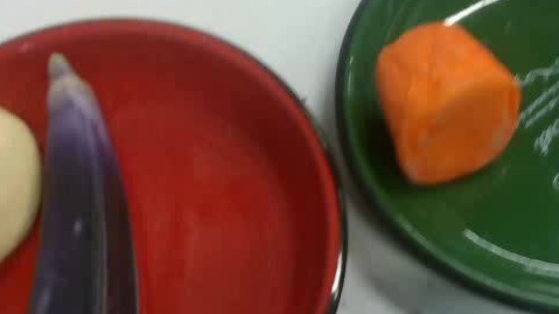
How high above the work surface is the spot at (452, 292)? Its height is 0 mm.
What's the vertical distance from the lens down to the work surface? It's 308 mm up.
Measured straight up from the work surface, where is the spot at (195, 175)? Its height is 0 mm.
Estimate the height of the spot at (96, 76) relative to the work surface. It's 18 mm up.
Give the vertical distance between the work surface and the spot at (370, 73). It's 25 mm up.
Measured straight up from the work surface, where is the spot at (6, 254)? It's 17 mm up.
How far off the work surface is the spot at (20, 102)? Its height is 18 mm.
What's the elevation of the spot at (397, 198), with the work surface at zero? It's 25 mm up.
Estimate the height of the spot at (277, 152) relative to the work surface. It's 17 mm up.
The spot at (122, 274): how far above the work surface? It's 19 mm up.
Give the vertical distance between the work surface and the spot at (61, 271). It's 36 mm up.
